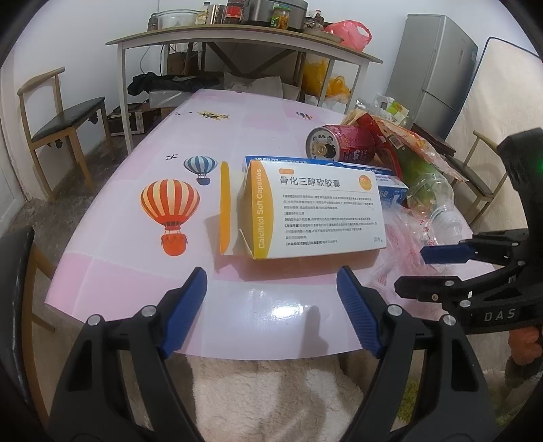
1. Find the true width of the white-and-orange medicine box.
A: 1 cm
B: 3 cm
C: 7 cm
C
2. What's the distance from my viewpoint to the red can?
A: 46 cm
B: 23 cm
B
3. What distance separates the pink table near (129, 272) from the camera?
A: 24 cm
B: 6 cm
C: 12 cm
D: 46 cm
C
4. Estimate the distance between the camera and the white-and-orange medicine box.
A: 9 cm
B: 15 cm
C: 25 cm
B
